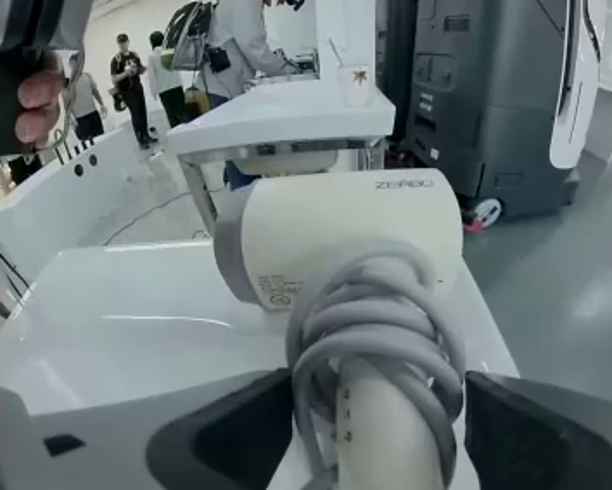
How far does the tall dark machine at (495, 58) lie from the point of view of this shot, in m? 0.517m.
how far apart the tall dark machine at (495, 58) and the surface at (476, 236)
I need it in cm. 59.6cm.
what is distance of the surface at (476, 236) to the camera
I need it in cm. 79.8cm.
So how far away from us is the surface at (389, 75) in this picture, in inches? 46.3in.
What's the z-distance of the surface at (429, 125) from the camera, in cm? 86.9cm.
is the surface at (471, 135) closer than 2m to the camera Yes.
